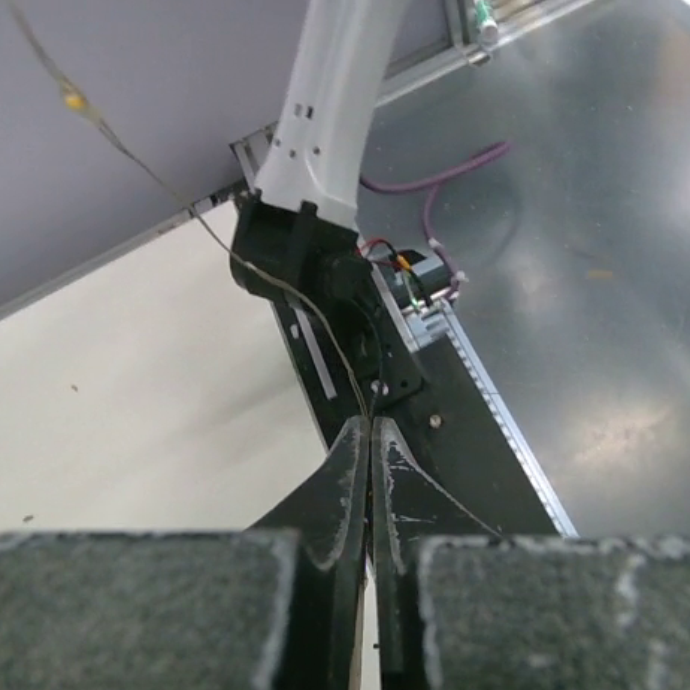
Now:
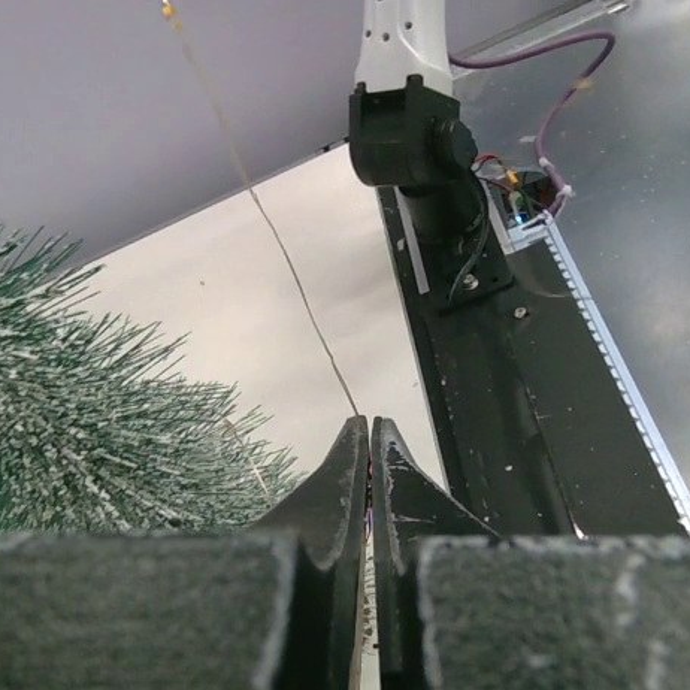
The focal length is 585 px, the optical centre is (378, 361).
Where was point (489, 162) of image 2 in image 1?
[378, 245]
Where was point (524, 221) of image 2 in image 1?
[422, 308]
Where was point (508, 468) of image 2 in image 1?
hidden
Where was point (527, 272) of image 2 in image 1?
[435, 372]
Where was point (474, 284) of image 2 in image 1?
[383, 390]
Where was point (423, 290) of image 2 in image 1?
[330, 394]
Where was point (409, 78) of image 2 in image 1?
[304, 204]
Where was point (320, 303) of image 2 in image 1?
[220, 411]
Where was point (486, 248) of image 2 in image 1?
[390, 347]
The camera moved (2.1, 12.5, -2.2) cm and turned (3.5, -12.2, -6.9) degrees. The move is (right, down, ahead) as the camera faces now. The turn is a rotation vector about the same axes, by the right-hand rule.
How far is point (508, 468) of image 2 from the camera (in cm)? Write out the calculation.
In image 1: hidden, so can't triangulate
Depth ≈ 39.7 cm
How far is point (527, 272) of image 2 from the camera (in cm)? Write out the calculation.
In image 1: (435, 372)
Lens distortion: small
Without the rotation = (435, 372) rotated by (-3.5, 12.2, 6.9) degrees = (562, 424)
Parallax in y = 424 - 272 = 152 px
Pixels from centre = 424 - 361 = 63 px
Depth = (focal length × move down - pixels from centre × move ahead) / parallax = (585 × 12.5 - 63 × (-2.2)) / 152 = (7312.5 - (-138.6)) / 152 = 7451.1 / 152 = 49.0 cm
